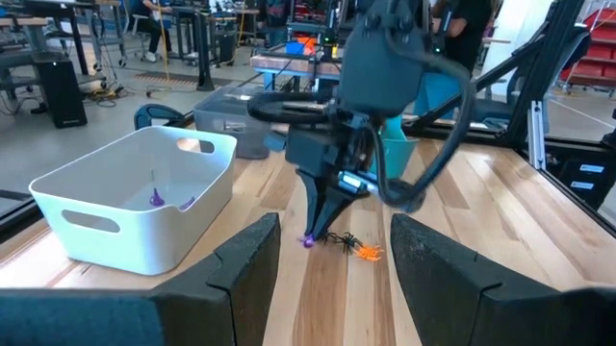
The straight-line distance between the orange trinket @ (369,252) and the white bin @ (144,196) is 30.5 cm.
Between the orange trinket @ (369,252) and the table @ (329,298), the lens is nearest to the table.
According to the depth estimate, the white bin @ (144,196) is 42.1 cm from the camera.
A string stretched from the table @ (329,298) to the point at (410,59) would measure 22.1 cm.
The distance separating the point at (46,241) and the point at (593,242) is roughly 66.6 cm.
